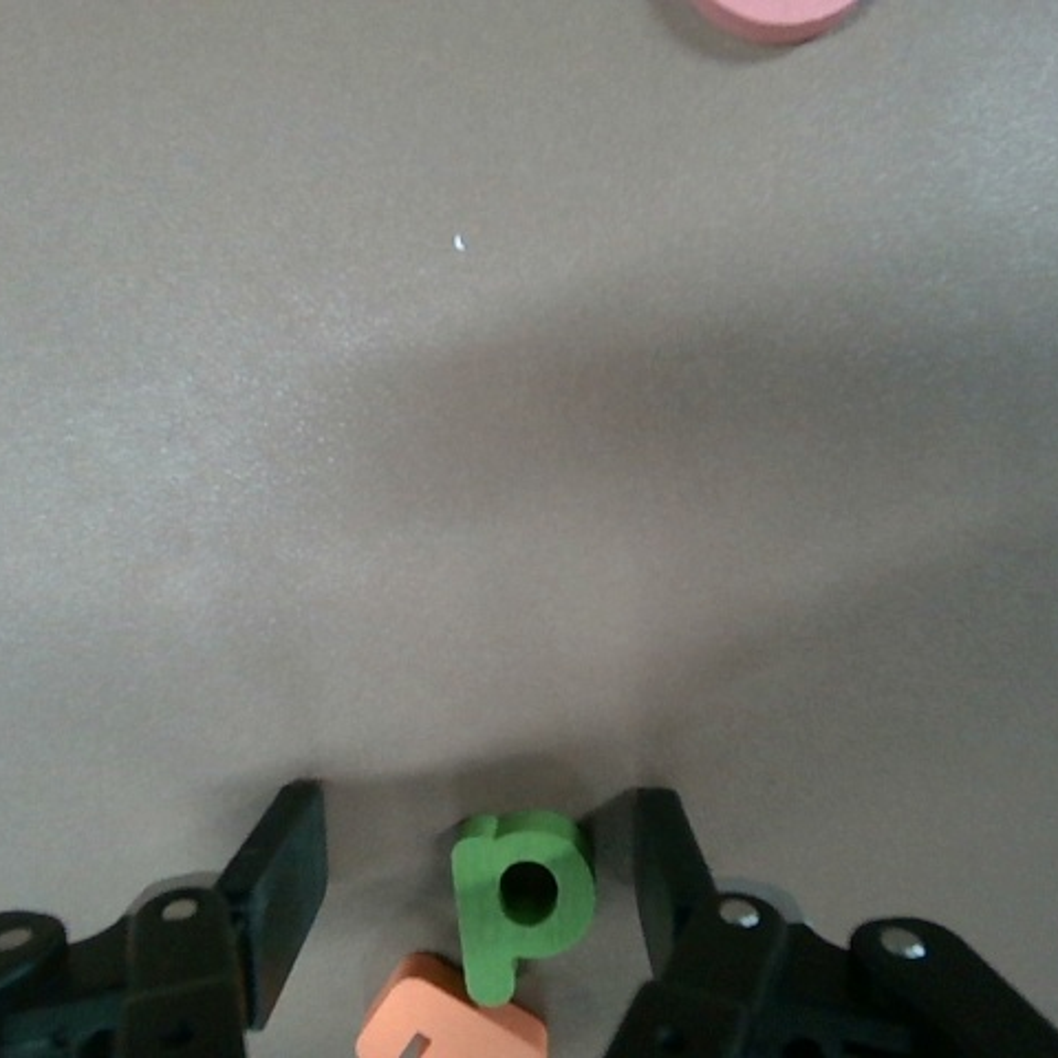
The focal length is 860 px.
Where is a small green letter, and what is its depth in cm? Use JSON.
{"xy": [525, 882], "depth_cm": 15.4}
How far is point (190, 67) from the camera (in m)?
0.136
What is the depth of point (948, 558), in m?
0.144
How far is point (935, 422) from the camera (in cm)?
14.1
